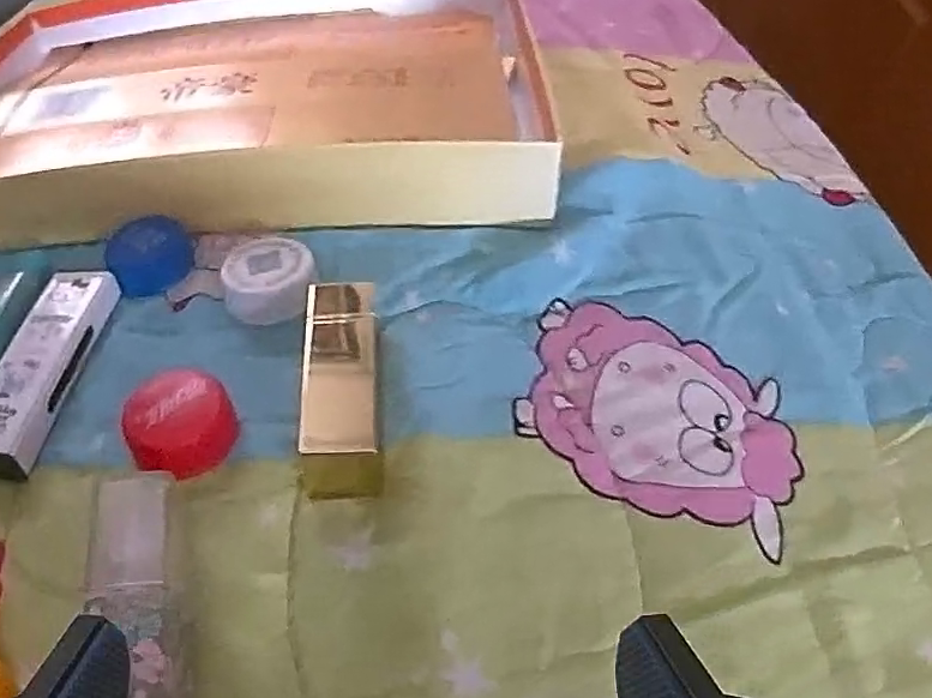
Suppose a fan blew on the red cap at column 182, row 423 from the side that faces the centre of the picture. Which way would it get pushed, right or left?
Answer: left
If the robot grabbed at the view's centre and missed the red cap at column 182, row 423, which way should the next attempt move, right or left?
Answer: left
